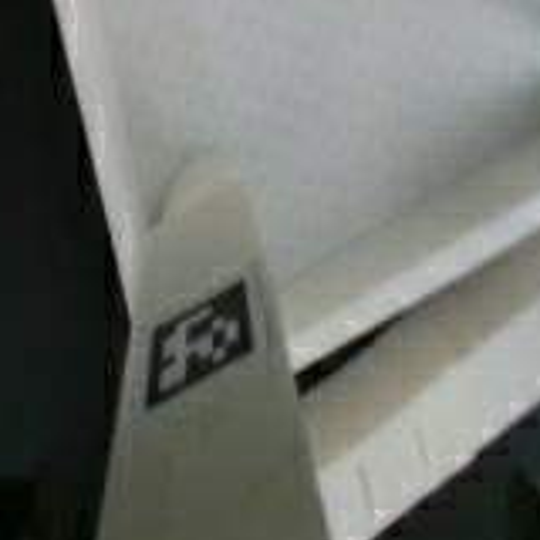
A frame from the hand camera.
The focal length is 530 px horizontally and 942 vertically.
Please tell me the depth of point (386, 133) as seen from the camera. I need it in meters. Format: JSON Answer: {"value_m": 0.186}
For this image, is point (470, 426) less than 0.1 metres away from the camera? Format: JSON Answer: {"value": false}
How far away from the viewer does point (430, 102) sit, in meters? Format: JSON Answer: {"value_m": 0.187}
